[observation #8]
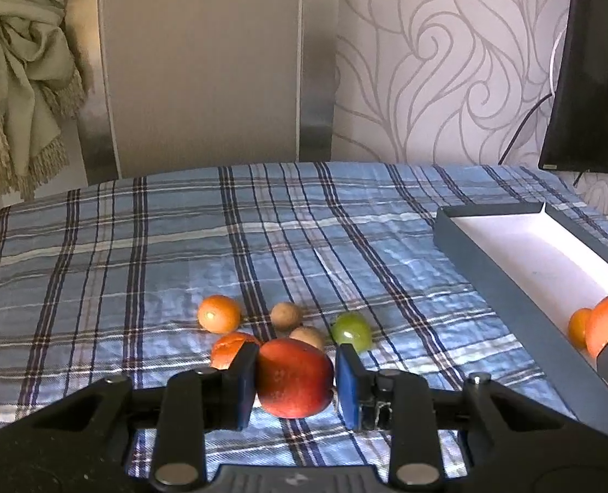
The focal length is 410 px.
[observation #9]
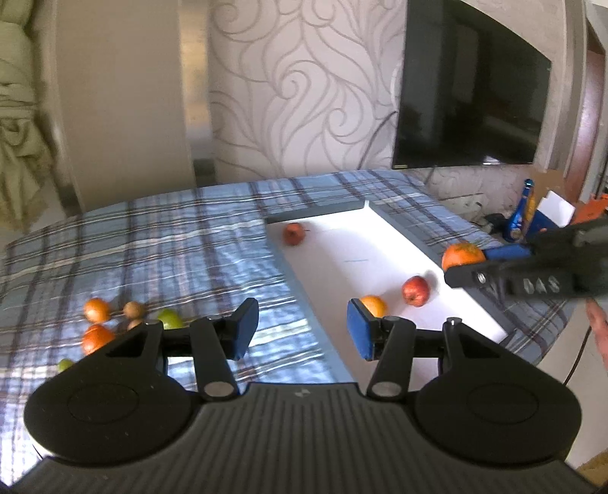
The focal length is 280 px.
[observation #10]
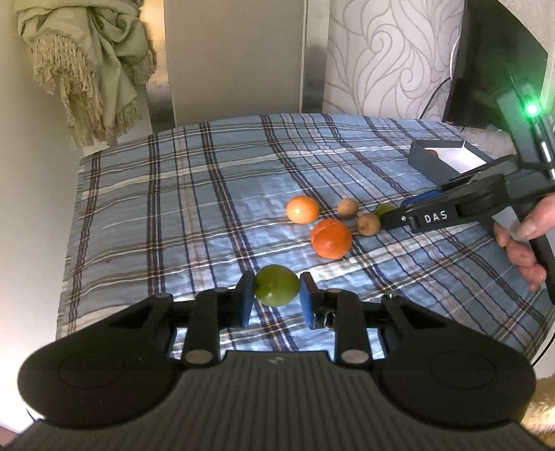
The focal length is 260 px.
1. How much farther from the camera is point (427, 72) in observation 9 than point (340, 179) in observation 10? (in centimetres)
23.8
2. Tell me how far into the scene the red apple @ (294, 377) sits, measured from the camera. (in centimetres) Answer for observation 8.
13.3
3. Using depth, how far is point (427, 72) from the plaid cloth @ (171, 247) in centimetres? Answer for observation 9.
71.7
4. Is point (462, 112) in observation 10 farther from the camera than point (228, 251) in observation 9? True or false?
true
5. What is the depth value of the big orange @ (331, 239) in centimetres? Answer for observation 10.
23.5
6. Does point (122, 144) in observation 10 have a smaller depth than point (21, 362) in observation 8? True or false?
false
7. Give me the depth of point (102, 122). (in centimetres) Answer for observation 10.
34.9
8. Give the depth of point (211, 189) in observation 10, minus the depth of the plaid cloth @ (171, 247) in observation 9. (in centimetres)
-7.3
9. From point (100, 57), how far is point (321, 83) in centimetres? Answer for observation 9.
51.7
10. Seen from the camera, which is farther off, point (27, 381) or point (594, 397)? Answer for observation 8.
point (27, 381)
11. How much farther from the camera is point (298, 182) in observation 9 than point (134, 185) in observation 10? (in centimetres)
24.1
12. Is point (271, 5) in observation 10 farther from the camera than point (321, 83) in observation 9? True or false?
false
